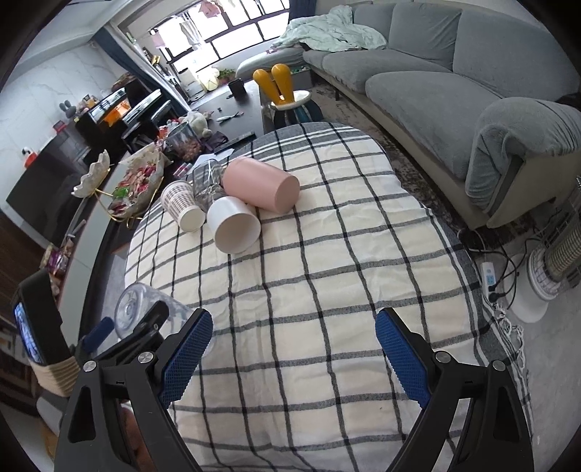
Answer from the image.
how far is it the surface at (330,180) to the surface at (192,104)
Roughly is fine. 433 centimeters.
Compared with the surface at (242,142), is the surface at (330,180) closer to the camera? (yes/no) Yes.
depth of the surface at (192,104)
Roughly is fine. 321 centimeters.
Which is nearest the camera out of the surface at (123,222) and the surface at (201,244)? The surface at (201,244).
